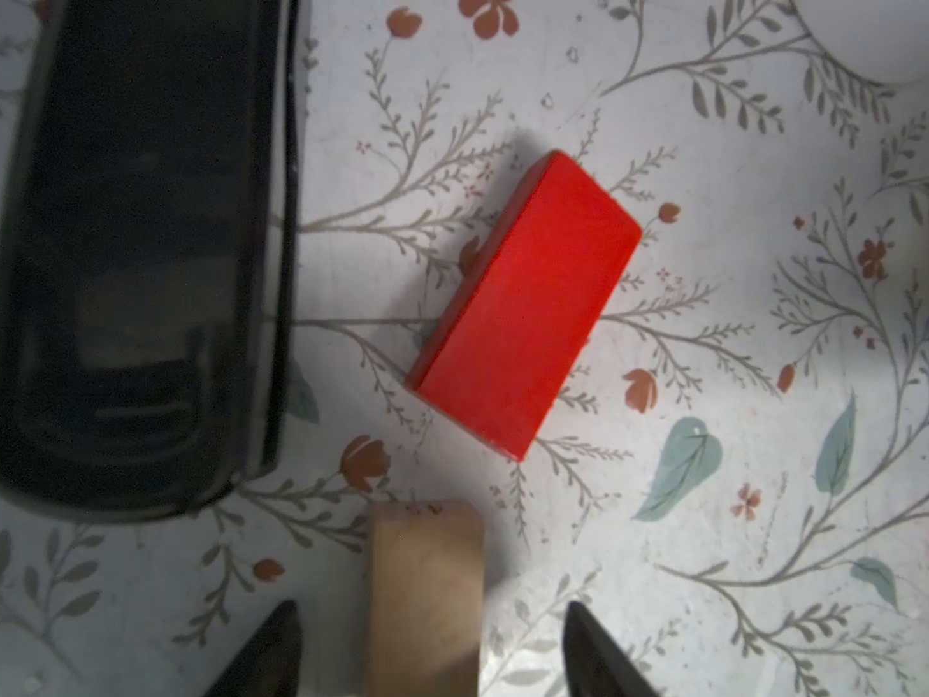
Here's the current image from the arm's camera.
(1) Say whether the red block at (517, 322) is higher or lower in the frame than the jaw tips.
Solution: higher
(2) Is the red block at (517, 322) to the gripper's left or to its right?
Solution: right
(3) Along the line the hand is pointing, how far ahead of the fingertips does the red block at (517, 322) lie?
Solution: approximately 0.025 meters
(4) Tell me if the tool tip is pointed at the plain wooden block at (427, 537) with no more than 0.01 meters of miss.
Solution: no
